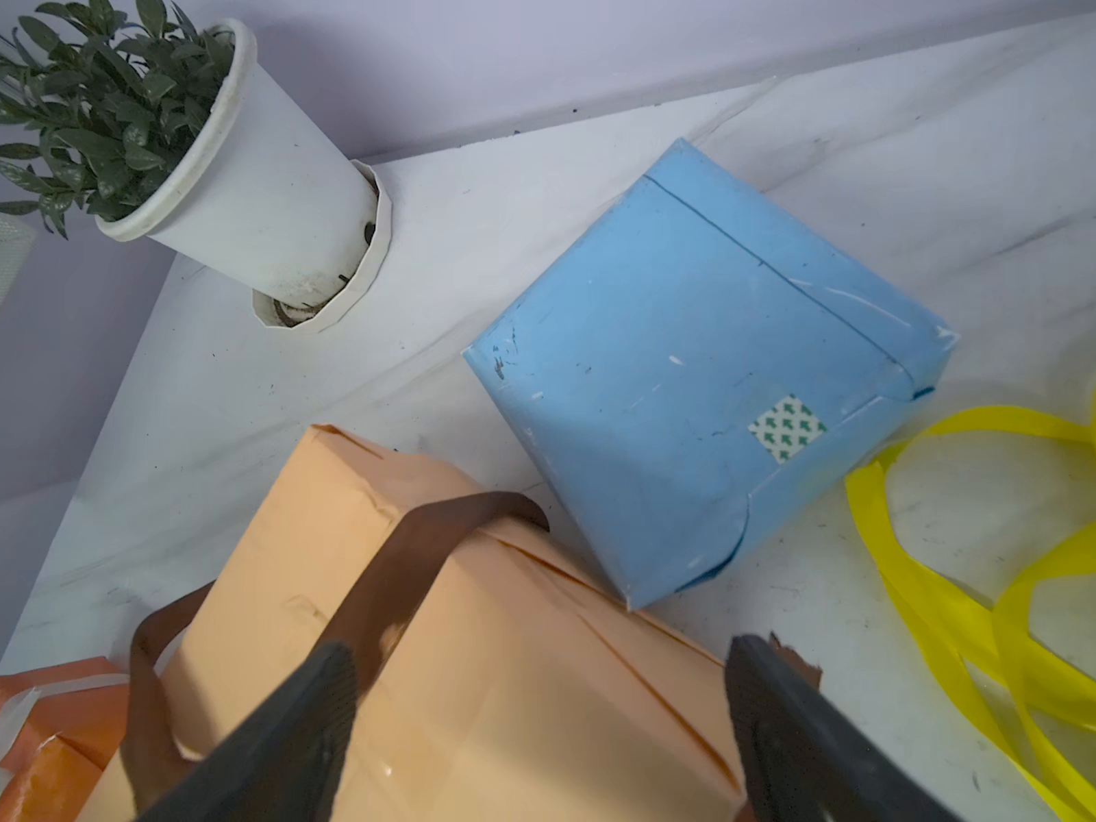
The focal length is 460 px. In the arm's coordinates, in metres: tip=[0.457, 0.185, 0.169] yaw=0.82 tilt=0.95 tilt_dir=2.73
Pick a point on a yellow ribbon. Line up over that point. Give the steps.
Yellow ribbon: pixel (1024, 605)
Spot straight below the gripper: (573, 657)
Error right in the picture ≈ 0.130 m
Error up in the picture ≈ 0.013 m
Picture right, in the arm's axes = (cos(yaw), sin(yaw)) = (cos(0.82), sin(0.82)) = (0.682, 0.731)
Picture up, in the arm's axes = (-sin(yaw), cos(yaw)) = (-0.731, 0.682)
Move = error right * picture right + error up * picture up = 0.130 * (0.682, 0.731) + 0.013 * (-0.731, 0.682) = (0.079, 0.104) m
New position = tip + move = (0.457, 0.185) + (0.079, 0.104) = (0.536, 0.289) m
Length of the move = sqrt(0.079^2 + 0.104^2) = 0.131 m
Already lined up (within 0.02 m)? 0.131 >= 0.02, so no
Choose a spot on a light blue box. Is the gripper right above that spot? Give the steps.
Light blue box: pixel (703, 370)
Spot straight below the gripper: (573, 657)
Error right in the picture ≈ 0.037 m
Error up in the picture ≈ 0.086 m
Picture right, in the arm's axes = (cos(yaw), sin(yaw)) = (cos(0.82), sin(0.82)) = (0.682, 0.731)
Picture up, in the arm's axes = (-sin(yaw), cos(yaw)) = (-0.731, 0.682)
Move = error right * picture right + error up * picture up = 0.037 * (0.682, 0.731) + 0.086 * (-0.731, 0.682) = (-0.038, 0.086) m
New position = tip + move = (0.457, 0.185) + (-0.038, 0.086) = (0.419, 0.271) m
Length of the move = sqrt((-0.038)^2 + 0.086^2) = 0.094 m
Lined up (within 0.02 m)? 0.094 >= 0.02, so no
